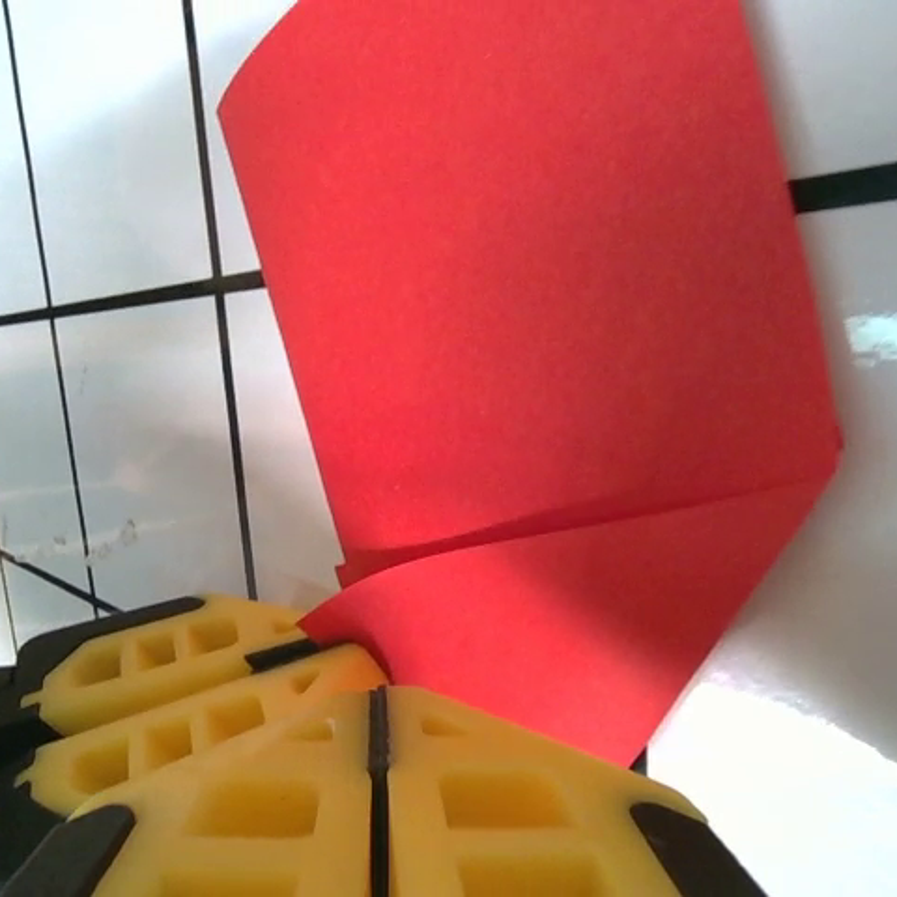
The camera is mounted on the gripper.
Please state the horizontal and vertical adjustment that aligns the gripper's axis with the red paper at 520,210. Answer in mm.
21 mm to the right; 56 mm up
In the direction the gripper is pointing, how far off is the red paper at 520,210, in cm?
4.5 cm
